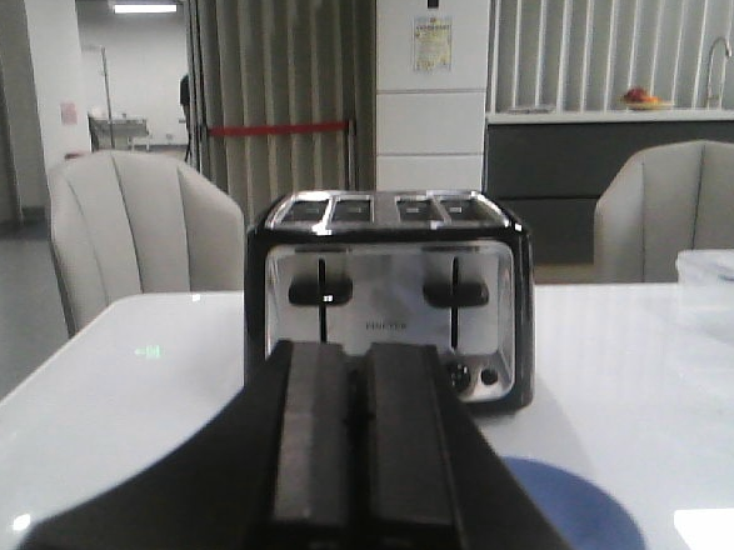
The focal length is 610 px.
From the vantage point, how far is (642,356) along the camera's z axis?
0.700m

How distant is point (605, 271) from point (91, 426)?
55.53 inches

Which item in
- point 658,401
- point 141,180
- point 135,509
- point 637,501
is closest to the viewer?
point 135,509

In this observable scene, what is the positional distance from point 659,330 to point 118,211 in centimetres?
121.8

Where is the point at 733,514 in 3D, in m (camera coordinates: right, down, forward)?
(0.253, 0.165, 0.437)

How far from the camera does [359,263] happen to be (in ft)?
1.710

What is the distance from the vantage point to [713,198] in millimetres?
1612

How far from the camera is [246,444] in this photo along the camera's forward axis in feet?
0.271

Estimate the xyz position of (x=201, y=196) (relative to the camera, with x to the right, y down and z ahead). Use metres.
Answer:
(-0.430, -0.204, 1.585)

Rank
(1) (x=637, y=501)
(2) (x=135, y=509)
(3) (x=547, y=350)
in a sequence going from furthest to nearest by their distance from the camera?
(3) (x=547, y=350), (1) (x=637, y=501), (2) (x=135, y=509)

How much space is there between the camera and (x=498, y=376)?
0.540m

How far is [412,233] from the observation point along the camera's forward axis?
0.516m

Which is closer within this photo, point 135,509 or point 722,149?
point 135,509

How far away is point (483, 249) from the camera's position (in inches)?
20.39

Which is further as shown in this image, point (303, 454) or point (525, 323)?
point (525, 323)

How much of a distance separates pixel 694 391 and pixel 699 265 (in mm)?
224

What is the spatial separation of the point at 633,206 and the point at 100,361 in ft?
4.625

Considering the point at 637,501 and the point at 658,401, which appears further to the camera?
the point at 658,401

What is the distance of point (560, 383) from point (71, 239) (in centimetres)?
111.6

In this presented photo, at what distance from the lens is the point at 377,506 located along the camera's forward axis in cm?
7.3

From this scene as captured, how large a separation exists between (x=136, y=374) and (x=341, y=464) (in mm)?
633

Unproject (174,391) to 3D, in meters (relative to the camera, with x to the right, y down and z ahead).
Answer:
(-0.194, 0.117, 0.623)

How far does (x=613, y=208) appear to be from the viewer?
1.621 metres
